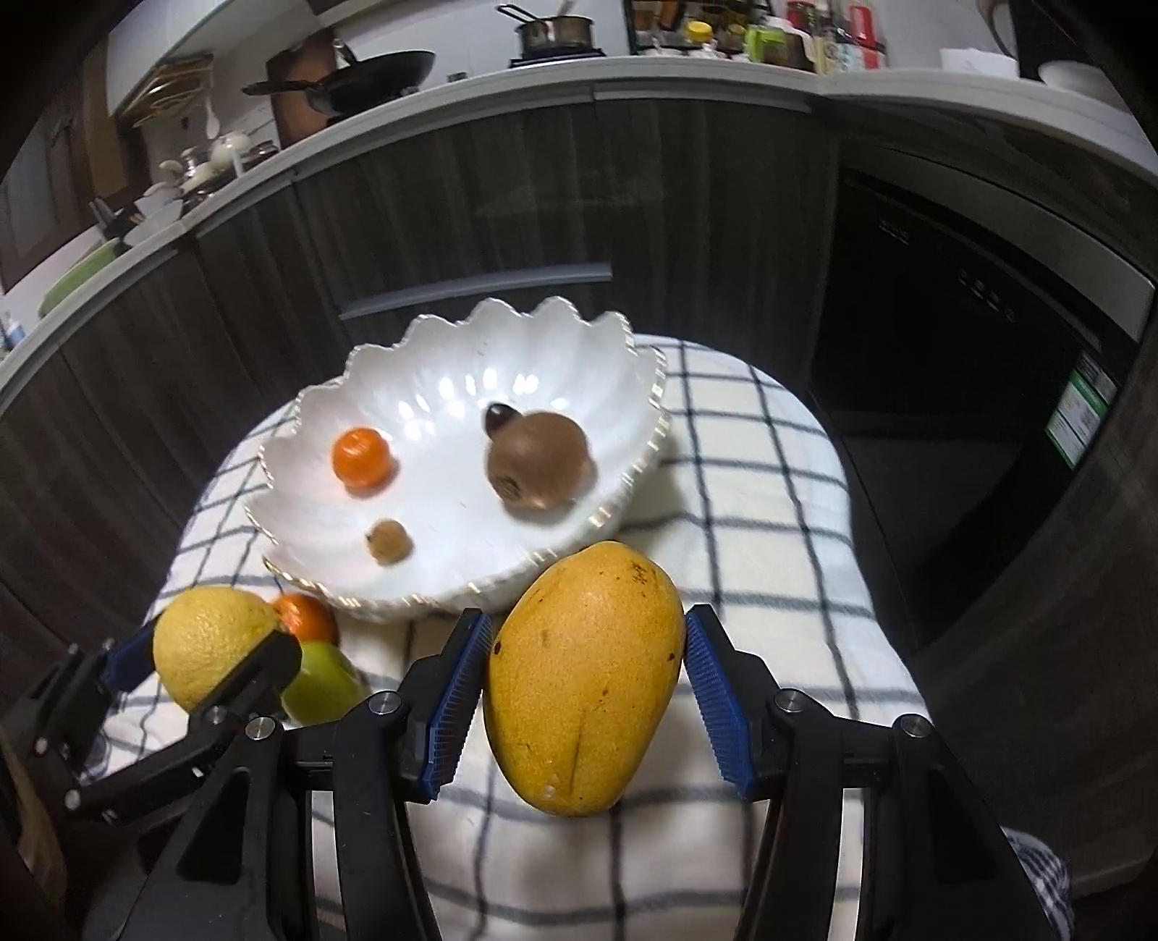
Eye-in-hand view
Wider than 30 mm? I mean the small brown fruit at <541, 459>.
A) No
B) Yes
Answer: B)
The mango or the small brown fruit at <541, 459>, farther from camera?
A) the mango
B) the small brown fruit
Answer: B)
